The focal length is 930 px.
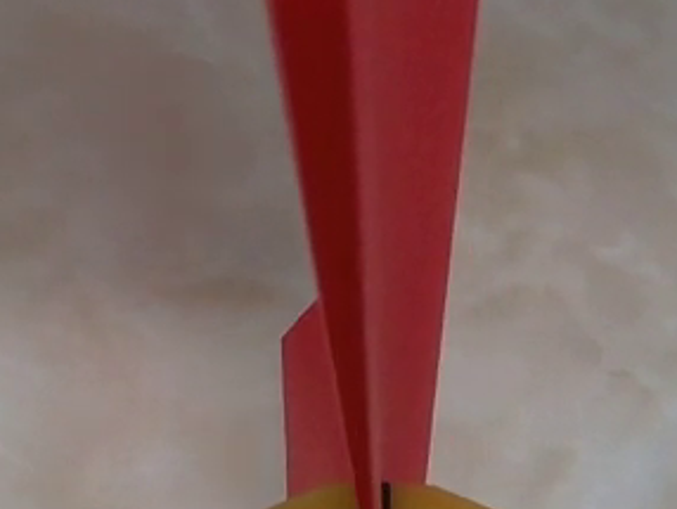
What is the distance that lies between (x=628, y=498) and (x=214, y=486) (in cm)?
10.9

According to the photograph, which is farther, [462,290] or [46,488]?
[462,290]

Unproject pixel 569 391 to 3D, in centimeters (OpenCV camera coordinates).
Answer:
(5.2, 3.1, 21.1)

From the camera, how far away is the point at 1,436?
154mm

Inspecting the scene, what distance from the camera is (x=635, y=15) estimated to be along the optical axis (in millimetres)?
199

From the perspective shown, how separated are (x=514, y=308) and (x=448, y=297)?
0.018 m

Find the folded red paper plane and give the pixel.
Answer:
(389,195)

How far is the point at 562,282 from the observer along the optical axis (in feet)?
0.669

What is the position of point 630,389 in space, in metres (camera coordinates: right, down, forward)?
(0.069, 0.032, 0.221)

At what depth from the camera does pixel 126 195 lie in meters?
0.155

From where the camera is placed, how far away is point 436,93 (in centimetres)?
17.9

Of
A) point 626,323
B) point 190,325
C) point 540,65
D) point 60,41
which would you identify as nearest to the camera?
point 60,41

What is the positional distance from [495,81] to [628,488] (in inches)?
4.24

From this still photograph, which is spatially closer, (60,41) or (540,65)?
(60,41)

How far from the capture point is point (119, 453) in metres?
0.164

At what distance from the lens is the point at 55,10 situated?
14.3cm

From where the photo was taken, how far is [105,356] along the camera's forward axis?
15.9 centimetres

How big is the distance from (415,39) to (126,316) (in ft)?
0.240
